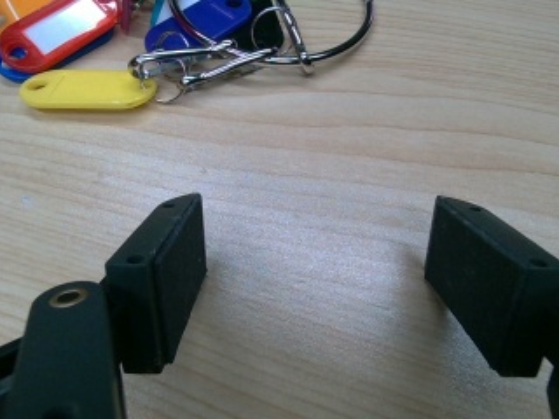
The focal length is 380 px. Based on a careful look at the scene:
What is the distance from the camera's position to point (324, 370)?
0.308 ft

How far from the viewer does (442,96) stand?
0.139 metres

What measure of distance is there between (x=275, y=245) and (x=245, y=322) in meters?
0.023

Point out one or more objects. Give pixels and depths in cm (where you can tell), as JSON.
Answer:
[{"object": "key ring", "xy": [310, 42]}, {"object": "yellow tag", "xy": [84, 89], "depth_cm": 13.4}, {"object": "red tag", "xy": [62, 28], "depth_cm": 14.4}]

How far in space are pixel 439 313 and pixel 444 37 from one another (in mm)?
116

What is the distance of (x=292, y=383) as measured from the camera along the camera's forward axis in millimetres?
93

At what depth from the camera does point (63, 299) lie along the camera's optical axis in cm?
6.2

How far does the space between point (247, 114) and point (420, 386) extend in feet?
0.326

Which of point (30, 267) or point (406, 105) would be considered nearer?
point (30, 267)

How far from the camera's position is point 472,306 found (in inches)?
2.96

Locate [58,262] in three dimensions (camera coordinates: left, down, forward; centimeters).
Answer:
(6.3, 1.5, 10.8)

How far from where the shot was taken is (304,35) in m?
0.156

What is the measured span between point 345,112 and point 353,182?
0.029 metres

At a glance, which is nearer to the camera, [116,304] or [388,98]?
[116,304]

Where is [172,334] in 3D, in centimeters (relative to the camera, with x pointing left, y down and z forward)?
(2.0, 2.3, 7.1)

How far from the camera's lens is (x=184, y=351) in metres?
0.097

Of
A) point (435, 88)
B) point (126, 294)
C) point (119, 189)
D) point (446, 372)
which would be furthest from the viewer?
point (435, 88)

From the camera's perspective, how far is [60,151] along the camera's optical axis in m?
0.128
